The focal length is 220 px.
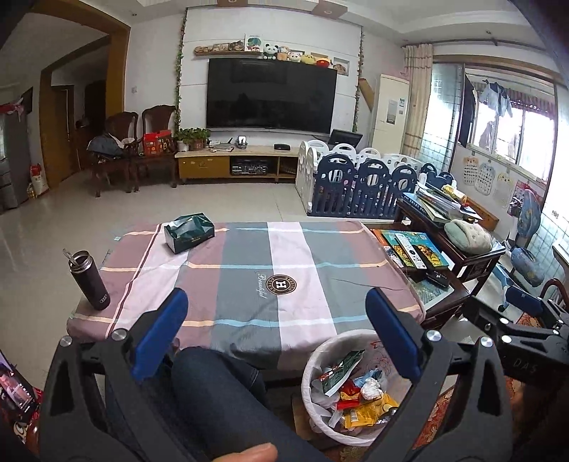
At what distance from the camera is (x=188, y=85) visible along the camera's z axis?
2.193 metres

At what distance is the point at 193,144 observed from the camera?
7.717 feet

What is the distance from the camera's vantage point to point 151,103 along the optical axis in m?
2.240

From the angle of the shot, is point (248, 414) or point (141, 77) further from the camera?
point (141, 77)

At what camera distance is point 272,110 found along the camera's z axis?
8.234ft

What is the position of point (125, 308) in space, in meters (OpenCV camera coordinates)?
(-0.383, 0.206, 0.436)

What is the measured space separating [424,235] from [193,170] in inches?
92.88

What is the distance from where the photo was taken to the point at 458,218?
731 mm

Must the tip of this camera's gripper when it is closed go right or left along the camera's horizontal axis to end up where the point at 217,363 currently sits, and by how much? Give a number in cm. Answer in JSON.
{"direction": "left", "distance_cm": 9.7}

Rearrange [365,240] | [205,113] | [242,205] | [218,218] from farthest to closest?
[205,113]
[242,205]
[218,218]
[365,240]

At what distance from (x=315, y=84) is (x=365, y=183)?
5.198 ft

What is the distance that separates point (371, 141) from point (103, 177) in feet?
12.681

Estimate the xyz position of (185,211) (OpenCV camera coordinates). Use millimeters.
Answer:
(-836, -155, 1924)

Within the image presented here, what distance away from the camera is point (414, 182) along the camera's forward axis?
1.867m

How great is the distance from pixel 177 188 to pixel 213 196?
1.771 ft

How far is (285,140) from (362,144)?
1189 mm

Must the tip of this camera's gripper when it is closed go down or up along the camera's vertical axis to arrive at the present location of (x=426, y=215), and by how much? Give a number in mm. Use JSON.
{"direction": "up", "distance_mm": 92}

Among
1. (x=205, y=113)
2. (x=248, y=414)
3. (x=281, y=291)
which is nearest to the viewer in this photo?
(x=248, y=414)

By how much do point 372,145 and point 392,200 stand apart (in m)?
1.091

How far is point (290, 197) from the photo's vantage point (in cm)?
233.8

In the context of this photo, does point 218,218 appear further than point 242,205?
No

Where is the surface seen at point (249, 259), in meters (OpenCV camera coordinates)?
(-0.081, 0.095, 0.666)

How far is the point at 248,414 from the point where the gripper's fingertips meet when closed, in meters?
0.257

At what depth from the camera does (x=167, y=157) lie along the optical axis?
222.0 centimetres

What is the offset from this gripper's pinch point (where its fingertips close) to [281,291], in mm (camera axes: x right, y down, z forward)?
(15, 131, 429)

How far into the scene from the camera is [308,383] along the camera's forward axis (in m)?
0.334

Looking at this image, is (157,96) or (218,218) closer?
(218,218)
